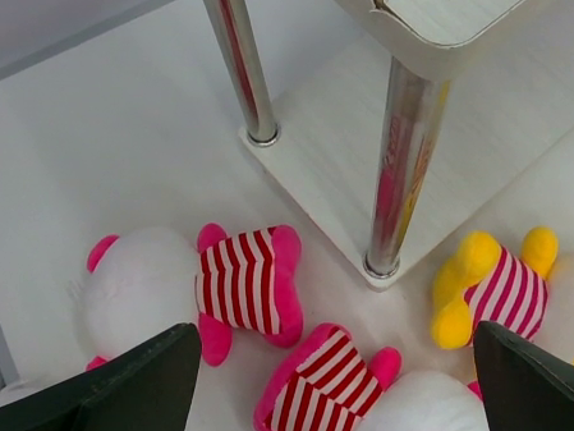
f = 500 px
- From the jaws, how far left or right is the shelf leg in cm?
- Right 3.1 cm.
- What's the along-axis gap between the gripper tips and the shelf leg in cm?
- ~10.6 cm.
